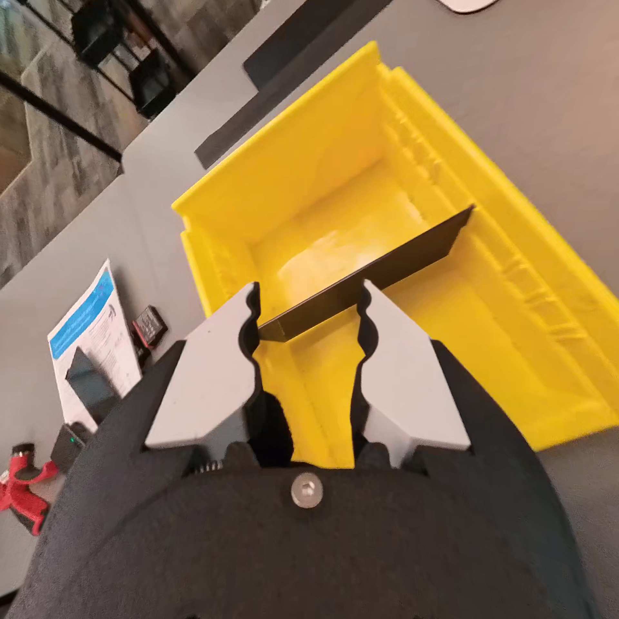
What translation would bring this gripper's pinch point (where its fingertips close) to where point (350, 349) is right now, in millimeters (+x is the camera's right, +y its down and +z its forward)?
(42, 56, 109)

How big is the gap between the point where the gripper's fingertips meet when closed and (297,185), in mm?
171

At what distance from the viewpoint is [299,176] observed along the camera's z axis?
267mm

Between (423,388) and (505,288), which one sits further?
(505,288)

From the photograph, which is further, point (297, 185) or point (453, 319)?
point (297, 185)

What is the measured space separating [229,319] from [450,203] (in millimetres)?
188

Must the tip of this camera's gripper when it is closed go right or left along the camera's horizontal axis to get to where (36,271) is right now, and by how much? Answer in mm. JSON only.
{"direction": "left", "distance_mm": 572}

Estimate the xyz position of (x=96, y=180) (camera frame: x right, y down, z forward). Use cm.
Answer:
(-146.6, -88.8, 179.0)

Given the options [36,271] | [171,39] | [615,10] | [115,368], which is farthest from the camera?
[171,39]

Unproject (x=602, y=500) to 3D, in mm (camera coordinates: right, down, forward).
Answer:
(202, 132, 179)

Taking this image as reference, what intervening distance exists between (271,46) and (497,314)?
18.73 inches

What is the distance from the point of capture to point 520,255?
0.155 meters

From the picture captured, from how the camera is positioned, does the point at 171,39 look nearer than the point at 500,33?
No

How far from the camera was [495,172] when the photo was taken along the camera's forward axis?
14.7 cm

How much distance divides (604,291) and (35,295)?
807 mm

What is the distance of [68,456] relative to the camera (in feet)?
1.248

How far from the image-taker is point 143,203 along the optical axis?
1.431ft

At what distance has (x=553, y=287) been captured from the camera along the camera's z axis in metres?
0.144

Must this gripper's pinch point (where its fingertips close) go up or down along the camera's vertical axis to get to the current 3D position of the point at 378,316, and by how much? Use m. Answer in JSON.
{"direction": "down", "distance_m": 0.018}

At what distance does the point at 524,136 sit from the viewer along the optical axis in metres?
0.237

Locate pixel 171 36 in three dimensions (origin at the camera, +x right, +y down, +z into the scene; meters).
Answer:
(-0.937, -1.854, 1.762)

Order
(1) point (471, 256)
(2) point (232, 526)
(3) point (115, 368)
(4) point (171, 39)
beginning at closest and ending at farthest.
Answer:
1. (2) point (232, 526)
2. (1) point (471, 256)
3. (3) point (115, 368)
4. (4) point (171, 39)

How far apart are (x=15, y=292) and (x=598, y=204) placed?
940mm

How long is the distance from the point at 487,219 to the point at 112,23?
1.944m

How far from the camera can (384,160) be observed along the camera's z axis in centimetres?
27.8

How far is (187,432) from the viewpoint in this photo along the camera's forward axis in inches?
2.48

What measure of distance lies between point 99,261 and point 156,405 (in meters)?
0.530
